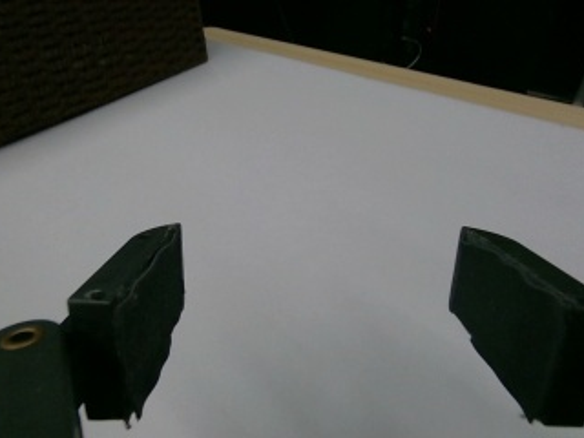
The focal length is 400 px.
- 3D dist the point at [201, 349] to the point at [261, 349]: 0.032 meters
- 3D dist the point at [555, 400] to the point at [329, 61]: 0.544 meters
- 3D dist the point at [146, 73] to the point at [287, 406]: 0.416 meters
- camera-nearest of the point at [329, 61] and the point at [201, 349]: The point at [201, 349]
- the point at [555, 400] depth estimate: 0.072 meters
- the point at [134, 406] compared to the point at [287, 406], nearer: The point at [134, 406]
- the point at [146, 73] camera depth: 0.463 meters
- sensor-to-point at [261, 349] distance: 0.208 meters
